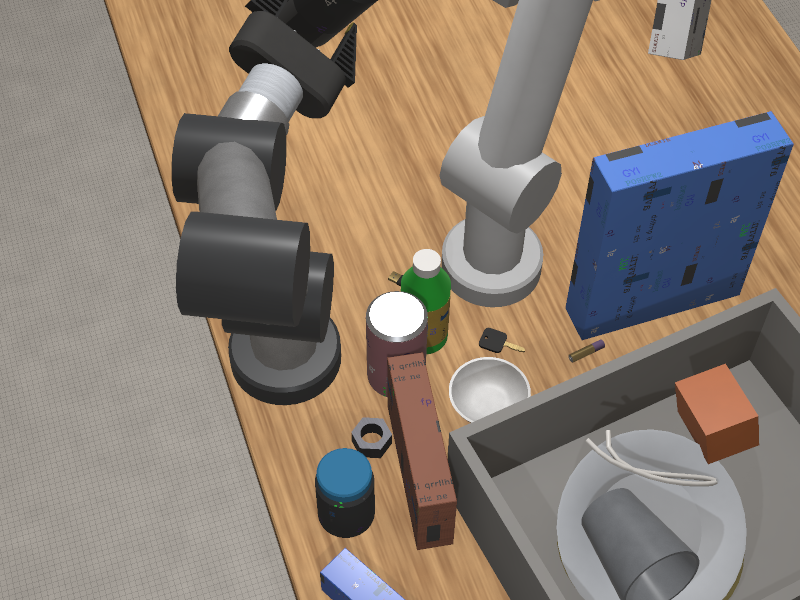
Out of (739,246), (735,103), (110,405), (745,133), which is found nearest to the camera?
(745,133)

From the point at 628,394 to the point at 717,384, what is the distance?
0.12 meters

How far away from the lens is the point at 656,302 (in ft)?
5.14

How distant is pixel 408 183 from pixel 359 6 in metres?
0.27

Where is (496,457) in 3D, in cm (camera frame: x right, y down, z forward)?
(10.1, 16.6, 143.8)

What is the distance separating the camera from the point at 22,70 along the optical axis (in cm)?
277.7

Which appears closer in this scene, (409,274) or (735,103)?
(409,274)

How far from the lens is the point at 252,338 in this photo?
4.891 ft

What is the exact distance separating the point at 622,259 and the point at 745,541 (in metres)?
0.32

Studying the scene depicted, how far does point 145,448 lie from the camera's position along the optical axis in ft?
7.46

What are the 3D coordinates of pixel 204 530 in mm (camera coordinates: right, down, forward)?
(-313, 369, 2187)

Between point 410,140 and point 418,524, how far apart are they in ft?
1.89

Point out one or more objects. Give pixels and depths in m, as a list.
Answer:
- cup (637,548): 1.276 m
- jar (345,493): 1.358 m

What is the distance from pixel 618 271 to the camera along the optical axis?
4.873ft

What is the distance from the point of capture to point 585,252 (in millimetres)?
1487

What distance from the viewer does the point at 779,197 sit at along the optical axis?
1707 mm

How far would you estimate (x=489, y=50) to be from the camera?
1.85 m

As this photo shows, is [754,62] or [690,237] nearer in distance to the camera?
[690,237]
